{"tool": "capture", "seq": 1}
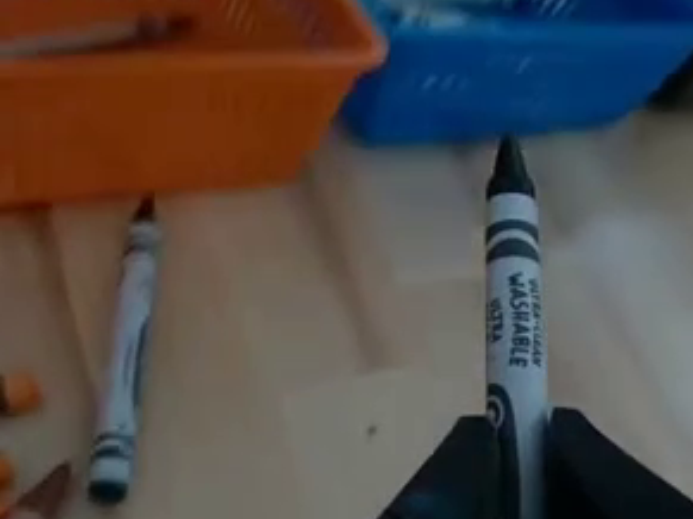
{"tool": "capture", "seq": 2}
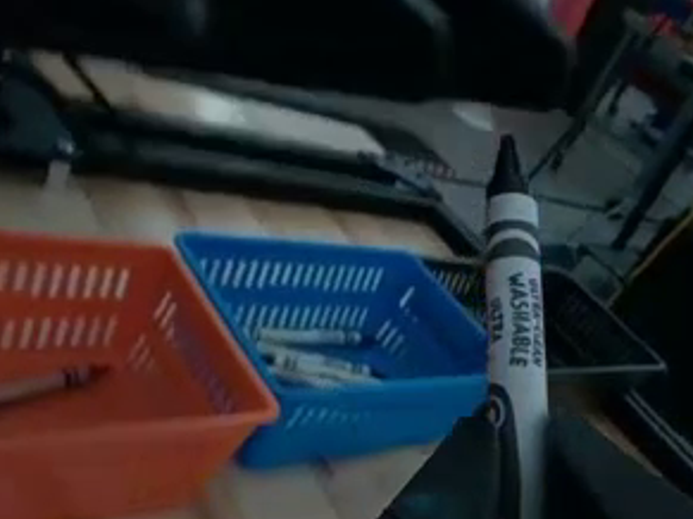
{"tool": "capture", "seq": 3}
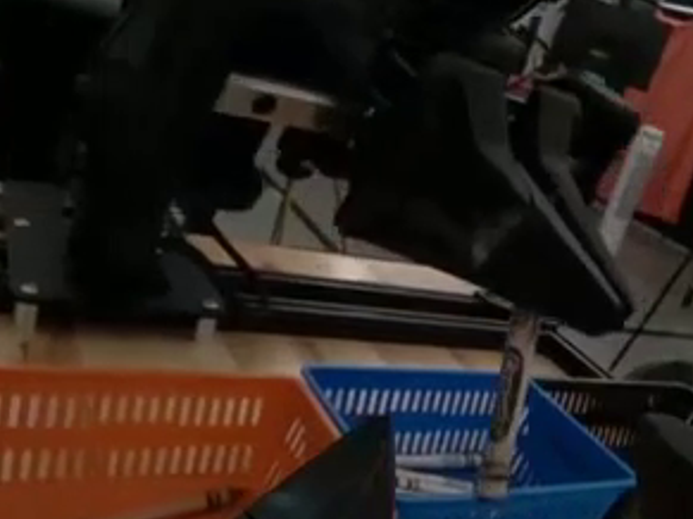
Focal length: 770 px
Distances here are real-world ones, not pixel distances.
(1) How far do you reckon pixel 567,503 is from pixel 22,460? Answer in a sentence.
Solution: My estimate is 10 inches.
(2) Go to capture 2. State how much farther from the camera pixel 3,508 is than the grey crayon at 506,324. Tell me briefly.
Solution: 6 inches behind.
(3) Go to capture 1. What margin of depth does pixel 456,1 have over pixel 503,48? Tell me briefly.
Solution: 4 inches more distance.
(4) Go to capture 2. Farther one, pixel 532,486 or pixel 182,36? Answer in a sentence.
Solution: My answer is pixel 182,36.
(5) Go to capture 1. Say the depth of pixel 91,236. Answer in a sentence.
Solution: It's 9 inches away.
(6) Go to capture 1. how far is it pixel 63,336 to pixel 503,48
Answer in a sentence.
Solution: They're about 6 inches apart.
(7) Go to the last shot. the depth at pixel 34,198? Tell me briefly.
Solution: Roughly 24 inches.
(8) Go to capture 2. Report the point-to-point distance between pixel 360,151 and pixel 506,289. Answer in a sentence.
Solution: I'd say 23 inches.
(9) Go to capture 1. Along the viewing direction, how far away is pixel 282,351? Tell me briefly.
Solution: 9 inches, roughly.
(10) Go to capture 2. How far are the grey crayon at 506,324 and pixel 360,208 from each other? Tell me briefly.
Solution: Around 20 inches.
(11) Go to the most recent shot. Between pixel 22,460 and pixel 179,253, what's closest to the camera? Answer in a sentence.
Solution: It looks like pixel 22,460 is nearer.
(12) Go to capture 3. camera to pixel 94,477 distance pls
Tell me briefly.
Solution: Depth: 14 inches.
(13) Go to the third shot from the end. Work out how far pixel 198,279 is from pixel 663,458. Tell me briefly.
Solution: Just about 6 inches.
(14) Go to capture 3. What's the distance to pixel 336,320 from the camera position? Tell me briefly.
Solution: Somewhere near 23 inches.
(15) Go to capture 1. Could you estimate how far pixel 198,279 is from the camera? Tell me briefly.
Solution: Depth: 9 inches.
